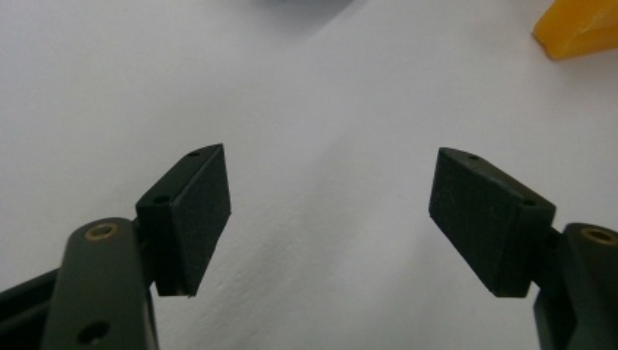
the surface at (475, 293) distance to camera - 5.8 inches
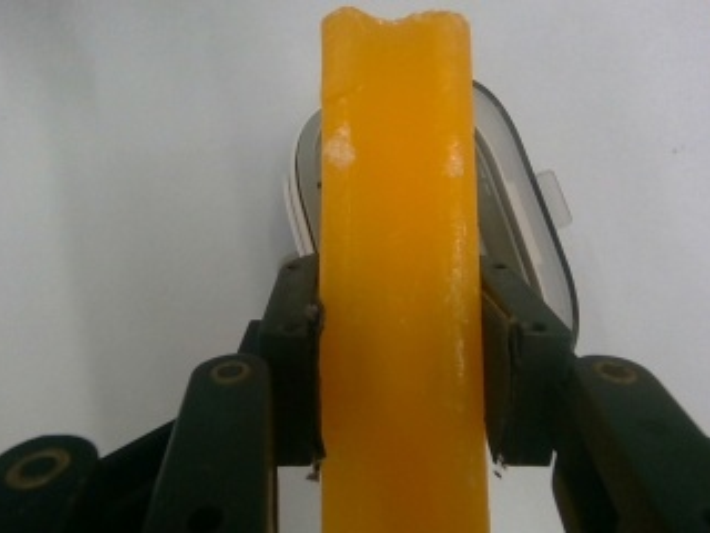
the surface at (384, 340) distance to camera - 3.3 inches
